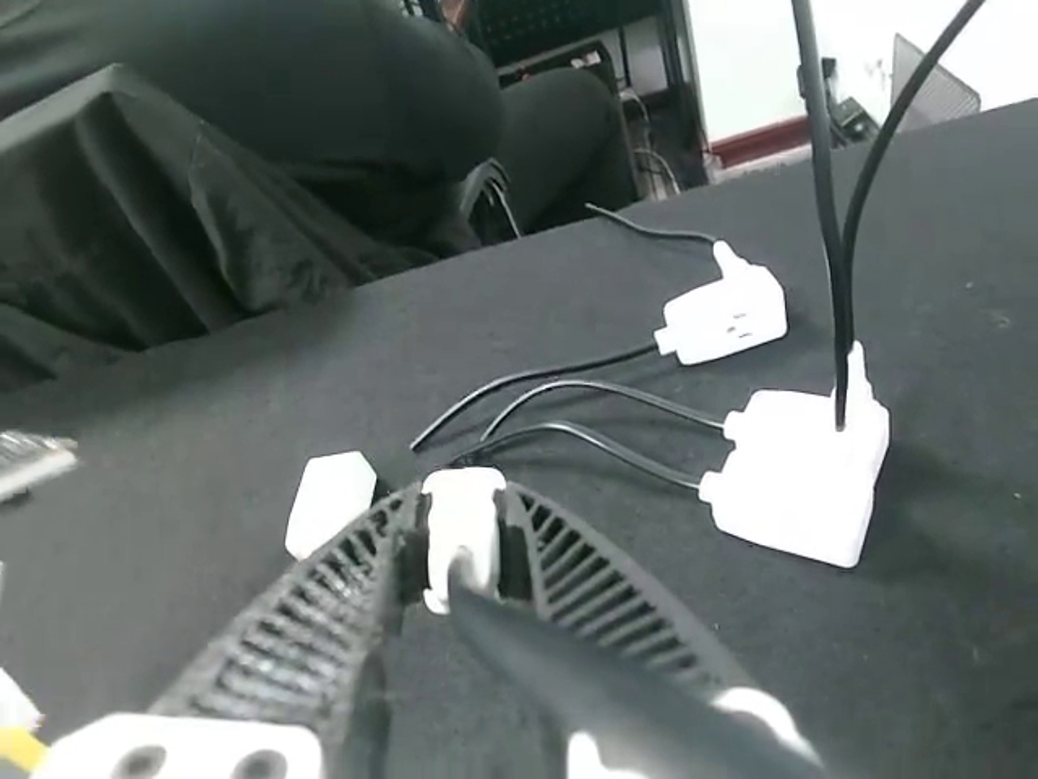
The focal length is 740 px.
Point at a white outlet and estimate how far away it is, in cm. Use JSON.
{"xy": [725, 317], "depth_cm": 30.8}
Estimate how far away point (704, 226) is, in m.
0.38
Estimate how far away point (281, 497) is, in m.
0.37
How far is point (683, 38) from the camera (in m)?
1.13
